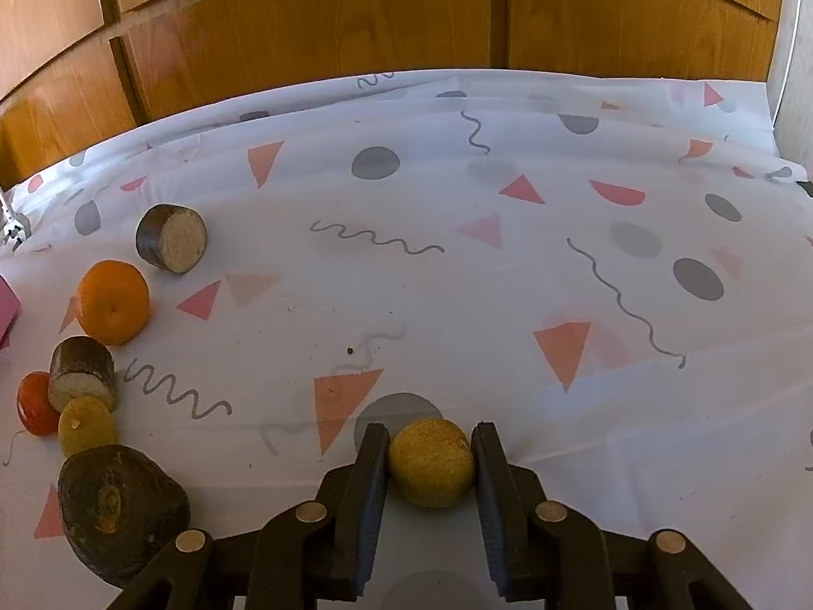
- the orange distance from lens (cm): 14.0
- estimated width of the small tan-yellow round fruit seen at column 429, row 455 (cm): 2.3
- camera-to-small tan-yellow round fruit seen at column 429, row 455 distance (cm): 10.4
- the dark fruit seen at column 121, row 505 distance to camera (cm): 8.5
